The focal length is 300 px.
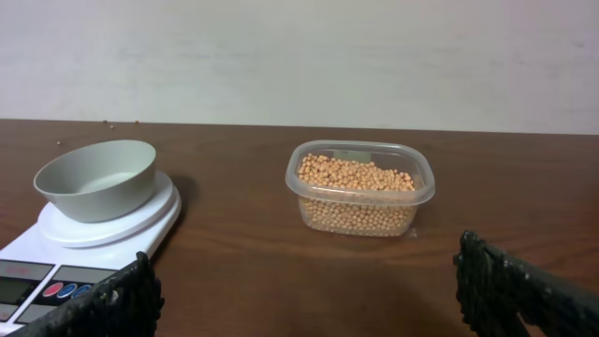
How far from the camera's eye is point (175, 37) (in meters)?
0.566

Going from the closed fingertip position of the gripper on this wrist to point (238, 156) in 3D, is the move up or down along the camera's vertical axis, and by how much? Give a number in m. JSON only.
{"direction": "up", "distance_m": 0.052}

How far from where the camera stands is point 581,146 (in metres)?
0.537

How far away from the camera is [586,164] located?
0.483 metres

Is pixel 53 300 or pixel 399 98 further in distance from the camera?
pixel 399 98

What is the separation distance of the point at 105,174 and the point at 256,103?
31.3 cm

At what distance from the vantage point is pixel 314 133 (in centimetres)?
59.9

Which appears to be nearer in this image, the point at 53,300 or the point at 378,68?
the point at 53,300

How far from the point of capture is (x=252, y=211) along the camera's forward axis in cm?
39.6

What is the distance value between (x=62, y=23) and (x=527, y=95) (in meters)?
0.881

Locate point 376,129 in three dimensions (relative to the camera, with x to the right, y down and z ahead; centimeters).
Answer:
(16.1, -7.5, 61.1)

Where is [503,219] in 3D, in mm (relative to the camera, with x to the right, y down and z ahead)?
(256, 65, 374)

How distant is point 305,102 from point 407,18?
0.229 metres

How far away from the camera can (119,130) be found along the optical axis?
62.8cm

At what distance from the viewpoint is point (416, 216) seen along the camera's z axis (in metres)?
0.381

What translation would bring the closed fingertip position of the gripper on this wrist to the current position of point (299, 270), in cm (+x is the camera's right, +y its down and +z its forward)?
(0.3, 7.1, 21.8)

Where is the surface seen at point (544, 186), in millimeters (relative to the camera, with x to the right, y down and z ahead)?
(355, 28, 431)

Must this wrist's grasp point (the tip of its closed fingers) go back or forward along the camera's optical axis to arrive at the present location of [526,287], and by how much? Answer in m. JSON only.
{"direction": "back", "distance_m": 0.028}

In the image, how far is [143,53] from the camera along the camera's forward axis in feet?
1.928

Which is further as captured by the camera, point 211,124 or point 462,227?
point 211,124

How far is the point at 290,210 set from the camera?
0.397 metres

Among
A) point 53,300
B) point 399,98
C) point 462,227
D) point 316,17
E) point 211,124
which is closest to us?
point 53,300

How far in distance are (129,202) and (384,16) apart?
477 millimetres

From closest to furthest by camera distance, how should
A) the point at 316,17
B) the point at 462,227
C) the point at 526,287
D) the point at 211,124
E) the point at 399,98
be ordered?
the point at 526,287, the point at 462,227, the point at 316,17, the point at 399,98, the point at 211,124

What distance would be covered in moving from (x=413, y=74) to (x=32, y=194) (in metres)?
0.642

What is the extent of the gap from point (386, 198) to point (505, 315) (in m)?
0.230

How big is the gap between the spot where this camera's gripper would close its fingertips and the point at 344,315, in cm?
20.3
